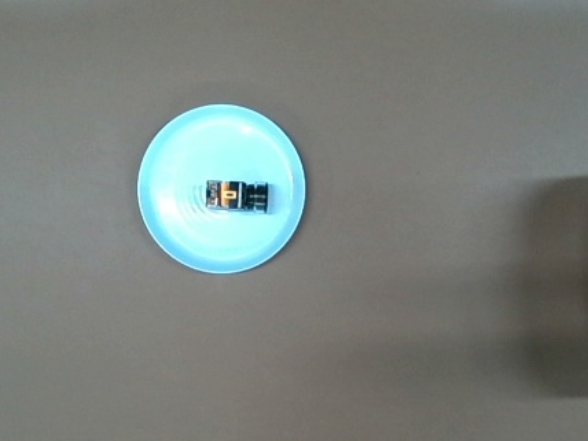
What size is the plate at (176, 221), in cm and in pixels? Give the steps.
Actual size ≈ 18.6 cm
Edge pixels: (221, 105), (221, 274)
Size in pixels = 274 − 105 = 169 px
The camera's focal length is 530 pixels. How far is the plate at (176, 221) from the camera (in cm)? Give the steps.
Distance from the camera = focal length × actual size ÷ size in pixels = 530 × 18.6 ÷ 169 = 58.3 cm
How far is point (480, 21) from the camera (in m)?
0.59
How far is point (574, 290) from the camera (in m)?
0.61
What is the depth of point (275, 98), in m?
0.60
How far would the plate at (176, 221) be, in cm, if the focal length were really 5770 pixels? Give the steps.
Distance from the camera = focal length × actual size ÷ size in pixels = 5770 × 18.6 ÷ 169 = 635.0 cm
